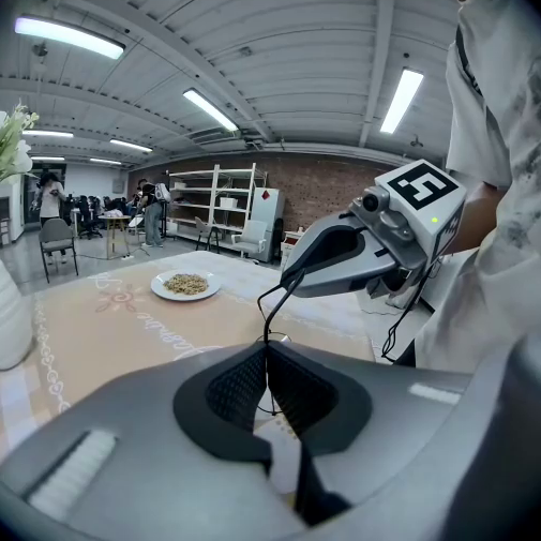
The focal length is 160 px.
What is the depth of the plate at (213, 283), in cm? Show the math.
Actual span ≈ 15.3 cm
Edge pixels: (151, 284), (220, 284)
Apparent span = 220 - 151 = 69 px
Depth = focal length * actual span / apparent span = 160 * 15.3 / 69 = 35.5 cm
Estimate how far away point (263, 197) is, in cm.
317.8
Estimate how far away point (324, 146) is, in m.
2.84
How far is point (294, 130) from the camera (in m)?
2.83
